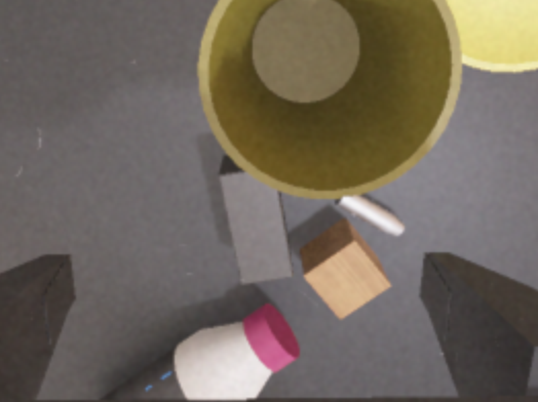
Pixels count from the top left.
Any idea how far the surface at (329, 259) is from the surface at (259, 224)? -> 1.5 in
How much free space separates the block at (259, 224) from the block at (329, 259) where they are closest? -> 0.2 in
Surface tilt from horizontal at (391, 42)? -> 82 deg
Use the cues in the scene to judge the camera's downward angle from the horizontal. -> 69 deg
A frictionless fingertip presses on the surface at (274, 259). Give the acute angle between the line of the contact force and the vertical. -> 0 deg
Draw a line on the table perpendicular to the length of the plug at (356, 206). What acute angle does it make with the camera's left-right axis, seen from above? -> 56 deg
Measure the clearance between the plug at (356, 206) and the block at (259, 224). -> 0.8 in
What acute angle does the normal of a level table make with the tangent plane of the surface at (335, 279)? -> 90 deg
